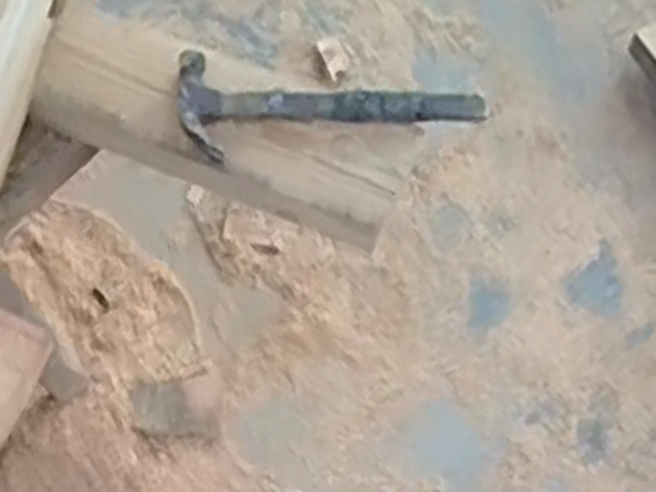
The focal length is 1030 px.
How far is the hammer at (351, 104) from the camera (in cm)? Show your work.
Edge pixels: (178, 72), (486, 119)
Actual span across the line of sight ≈ 32.2 cm
Apparent span = √((486 - 178)² + (119 - 72)²) = 312 px
Depth = focal length × actual span / apparent span = 1030 × 32.2 / 312 = 106.3 cm
